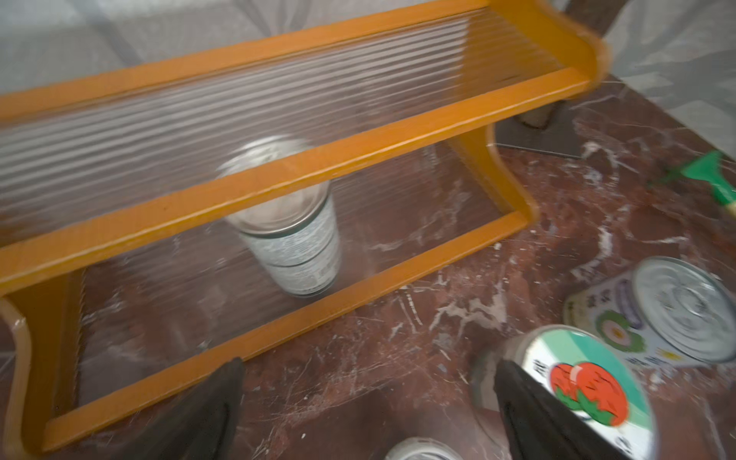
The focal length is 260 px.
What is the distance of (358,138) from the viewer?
16.1 centimetres

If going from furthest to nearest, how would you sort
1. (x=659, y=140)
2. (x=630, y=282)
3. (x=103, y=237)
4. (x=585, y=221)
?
(x=659, y=140)
(x=585, y=221)
(x=630, y=282)
(x=103, y=237)

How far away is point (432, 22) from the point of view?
0.238 meters

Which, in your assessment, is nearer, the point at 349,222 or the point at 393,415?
the point at 393,415

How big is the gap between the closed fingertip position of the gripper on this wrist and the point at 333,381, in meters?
0.167

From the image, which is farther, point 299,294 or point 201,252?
point 201,252

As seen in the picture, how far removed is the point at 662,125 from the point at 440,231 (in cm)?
42.5

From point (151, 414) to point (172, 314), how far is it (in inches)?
3.19

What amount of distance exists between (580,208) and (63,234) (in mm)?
475

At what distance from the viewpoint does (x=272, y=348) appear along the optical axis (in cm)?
25.0

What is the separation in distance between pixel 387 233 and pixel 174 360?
0.243 metres

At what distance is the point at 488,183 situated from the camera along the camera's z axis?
0.333 metres

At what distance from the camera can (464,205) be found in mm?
330

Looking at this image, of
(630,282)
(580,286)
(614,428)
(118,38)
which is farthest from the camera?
(118,38)

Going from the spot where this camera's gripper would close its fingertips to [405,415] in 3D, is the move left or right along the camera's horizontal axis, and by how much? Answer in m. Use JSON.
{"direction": "right", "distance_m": 0.035}

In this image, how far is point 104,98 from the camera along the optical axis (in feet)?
0.592

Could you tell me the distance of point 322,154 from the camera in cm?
15.6

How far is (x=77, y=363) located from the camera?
23.9cm

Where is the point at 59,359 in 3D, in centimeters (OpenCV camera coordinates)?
(-27.2, 10.9, 22.8)

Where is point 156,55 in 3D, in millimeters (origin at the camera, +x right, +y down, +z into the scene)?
(-316, -244, 388)

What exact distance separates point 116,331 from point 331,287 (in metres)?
0.213

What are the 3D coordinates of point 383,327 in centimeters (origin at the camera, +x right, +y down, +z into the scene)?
(1.7, 9.3, 26.1)

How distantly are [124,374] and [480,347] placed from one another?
336 millimetres

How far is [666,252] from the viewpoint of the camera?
1.004 ft

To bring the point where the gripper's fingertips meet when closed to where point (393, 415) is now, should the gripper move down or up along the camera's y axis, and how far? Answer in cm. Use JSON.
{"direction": "down", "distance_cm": 10.3}

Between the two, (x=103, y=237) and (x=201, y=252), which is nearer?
(x=103, y=237)

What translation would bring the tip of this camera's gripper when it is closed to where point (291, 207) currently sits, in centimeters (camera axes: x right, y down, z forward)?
(-4.6, -6.3, 6.4)
